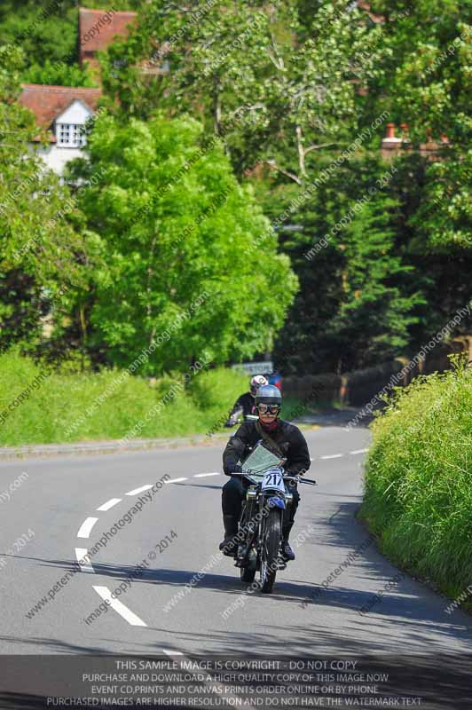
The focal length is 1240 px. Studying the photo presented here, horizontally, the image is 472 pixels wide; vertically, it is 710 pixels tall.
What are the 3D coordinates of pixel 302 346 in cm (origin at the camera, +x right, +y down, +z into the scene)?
(262, -33, 4925)

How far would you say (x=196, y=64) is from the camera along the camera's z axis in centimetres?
4609

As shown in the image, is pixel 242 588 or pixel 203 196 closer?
pixel 242 588

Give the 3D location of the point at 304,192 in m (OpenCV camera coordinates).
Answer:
(2.62, -6.20, 47.31)

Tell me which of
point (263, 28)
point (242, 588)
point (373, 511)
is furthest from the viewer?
point (263, 28)

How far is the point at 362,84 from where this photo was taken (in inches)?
1966

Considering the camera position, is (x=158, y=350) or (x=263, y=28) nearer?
(x=158, y=350)

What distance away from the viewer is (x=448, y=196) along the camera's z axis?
40125 millimetres

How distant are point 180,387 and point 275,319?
4320mm

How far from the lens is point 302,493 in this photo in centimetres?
2275

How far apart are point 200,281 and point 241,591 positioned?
25.3 metres

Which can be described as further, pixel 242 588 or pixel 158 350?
pixel 158 350

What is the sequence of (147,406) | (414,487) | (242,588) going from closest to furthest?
1. (242,588)
2. (414,487)
3. (147,406)

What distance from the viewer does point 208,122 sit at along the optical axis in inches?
1956

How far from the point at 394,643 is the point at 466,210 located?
100.0ft

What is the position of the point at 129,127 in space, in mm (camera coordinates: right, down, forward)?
(-3300, -7025, 38344)

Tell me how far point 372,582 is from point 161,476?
12.3 meters

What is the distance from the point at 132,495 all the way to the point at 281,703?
13.5 metres

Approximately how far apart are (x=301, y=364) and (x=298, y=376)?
0.88 m

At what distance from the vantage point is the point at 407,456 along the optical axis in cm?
1518

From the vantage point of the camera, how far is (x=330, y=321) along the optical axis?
4828cm

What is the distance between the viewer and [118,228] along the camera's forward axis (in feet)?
127

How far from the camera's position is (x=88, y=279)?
36.9m
